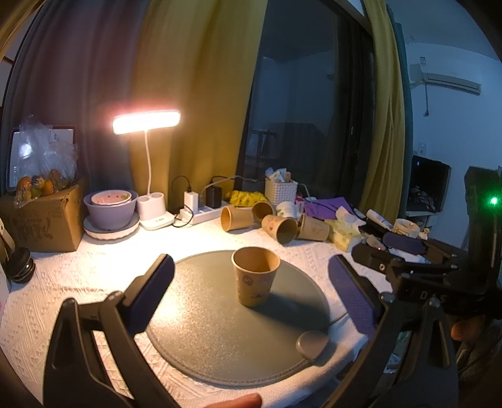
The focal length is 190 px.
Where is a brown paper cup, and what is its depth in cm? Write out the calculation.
Location: (255, 276)
Edge pixels: (235, 279), (277, 272)
Apparent size = √((277 - 235)² + (279 - 272)²) = 43 px
True size ≈ 6.0 cm
Distance = focal length × true size / apparent size = 190 × 6.0 / 43 = 26.5 cm
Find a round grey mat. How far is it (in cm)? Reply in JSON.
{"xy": [200, 329], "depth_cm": 22.2}
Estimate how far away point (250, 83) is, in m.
0.53
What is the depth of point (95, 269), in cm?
27.4
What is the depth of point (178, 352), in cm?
17.6
